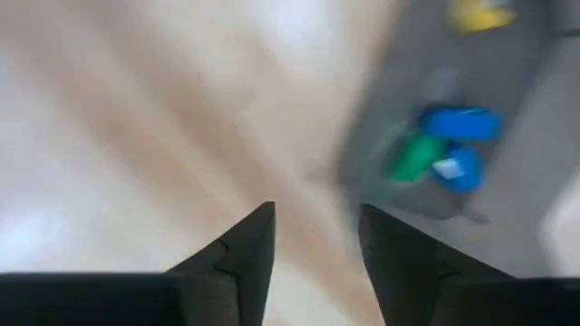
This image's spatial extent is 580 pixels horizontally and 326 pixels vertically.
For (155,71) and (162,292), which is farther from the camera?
(155,71)

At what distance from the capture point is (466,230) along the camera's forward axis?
25.4cm

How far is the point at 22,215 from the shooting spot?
8.11 inches

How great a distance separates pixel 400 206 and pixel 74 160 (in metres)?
0.241

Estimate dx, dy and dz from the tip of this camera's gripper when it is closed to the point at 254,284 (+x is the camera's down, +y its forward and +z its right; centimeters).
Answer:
(1.1, -3.7, -2.0)

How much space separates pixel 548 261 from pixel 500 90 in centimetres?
18.5

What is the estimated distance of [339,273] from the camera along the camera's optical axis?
25.5 centimetres

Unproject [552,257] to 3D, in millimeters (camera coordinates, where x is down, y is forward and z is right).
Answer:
(89, 276, 248)

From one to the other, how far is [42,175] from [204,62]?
0.136m

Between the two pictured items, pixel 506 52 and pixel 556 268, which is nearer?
pixel 506 52

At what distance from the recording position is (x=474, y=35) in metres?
0.199

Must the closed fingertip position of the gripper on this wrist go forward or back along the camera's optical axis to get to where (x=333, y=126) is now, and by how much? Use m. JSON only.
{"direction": "forward", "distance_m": 0.101}

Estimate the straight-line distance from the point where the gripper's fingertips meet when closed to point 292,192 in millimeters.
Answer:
115

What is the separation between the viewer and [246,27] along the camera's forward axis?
183mm

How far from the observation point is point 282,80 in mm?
196

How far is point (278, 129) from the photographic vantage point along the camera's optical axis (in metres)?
0.207

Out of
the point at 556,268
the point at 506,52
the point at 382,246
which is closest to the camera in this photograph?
the point at 382,246

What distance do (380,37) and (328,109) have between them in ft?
0.188

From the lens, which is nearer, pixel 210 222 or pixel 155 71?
pixel 155 71

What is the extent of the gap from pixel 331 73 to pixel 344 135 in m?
0.044

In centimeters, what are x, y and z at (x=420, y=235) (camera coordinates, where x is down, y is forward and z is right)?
(1.9, 7.8, 3.4)

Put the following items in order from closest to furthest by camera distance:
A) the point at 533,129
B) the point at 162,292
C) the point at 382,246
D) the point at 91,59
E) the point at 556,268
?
the point at 162,292, the point at 382,246, the point at 91,59, the point at 533,129, the point at 556,268

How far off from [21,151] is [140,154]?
75 millimetres

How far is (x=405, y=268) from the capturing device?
0.236ft

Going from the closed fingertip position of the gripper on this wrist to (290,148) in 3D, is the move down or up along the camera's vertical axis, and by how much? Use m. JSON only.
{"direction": "up", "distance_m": 0.030}

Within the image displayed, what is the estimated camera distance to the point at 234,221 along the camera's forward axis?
0.743 feet

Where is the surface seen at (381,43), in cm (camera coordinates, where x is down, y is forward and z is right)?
(-8.0, 19.5, 6.0)
